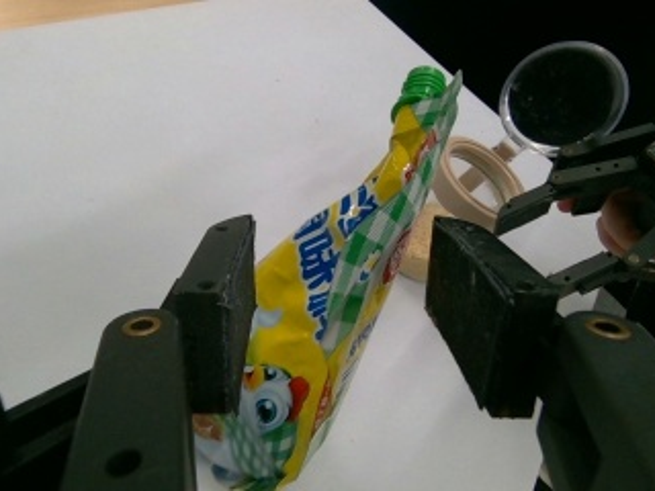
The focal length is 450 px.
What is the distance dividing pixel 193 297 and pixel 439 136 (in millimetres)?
127

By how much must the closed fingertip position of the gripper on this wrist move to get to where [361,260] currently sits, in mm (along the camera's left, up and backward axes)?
(-10, -4, -52)

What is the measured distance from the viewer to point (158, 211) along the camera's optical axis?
0.964 ft

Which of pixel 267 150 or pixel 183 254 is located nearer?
pixel 183 254

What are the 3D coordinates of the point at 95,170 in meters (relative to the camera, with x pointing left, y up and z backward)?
(0.156, 0.050, -0.288)

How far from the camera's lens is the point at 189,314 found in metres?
0.075

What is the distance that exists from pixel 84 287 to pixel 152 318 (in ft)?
0.675

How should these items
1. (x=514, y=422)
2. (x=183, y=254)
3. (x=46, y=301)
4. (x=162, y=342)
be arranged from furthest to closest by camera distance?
(x=514, y=422) → (x=183, y=254) → (x=46, y=301) → (x=162, y=342)

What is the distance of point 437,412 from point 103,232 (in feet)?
0.830

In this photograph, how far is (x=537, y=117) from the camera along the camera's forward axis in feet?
1.121

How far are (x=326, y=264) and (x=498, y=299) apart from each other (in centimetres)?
10.4

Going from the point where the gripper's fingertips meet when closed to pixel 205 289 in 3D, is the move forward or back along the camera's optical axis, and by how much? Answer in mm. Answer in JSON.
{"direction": "back", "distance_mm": 35}

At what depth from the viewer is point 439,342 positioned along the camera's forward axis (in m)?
0.349

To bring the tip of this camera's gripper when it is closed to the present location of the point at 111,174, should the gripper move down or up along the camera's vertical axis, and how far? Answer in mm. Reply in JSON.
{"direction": "up", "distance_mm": 50}

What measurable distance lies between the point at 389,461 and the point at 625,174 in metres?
0.225

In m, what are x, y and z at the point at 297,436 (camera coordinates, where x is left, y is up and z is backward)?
(0.011, -0.071, -0.163)

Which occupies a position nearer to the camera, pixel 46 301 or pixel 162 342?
pixel 162 342

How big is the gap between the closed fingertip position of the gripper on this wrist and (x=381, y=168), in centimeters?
6.2

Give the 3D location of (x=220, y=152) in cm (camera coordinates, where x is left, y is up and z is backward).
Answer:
(8.6, 7.4, -35.0)

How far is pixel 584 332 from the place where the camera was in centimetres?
7.0

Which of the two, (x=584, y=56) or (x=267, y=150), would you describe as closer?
(x=584, y=56)

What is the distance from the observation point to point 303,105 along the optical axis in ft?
1.420

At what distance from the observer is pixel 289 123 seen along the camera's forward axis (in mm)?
407

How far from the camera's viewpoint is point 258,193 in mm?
345

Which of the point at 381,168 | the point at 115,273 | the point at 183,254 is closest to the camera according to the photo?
the point at 381,168

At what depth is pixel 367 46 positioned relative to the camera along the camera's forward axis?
0.551 m

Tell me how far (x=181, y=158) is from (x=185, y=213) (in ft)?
0.168
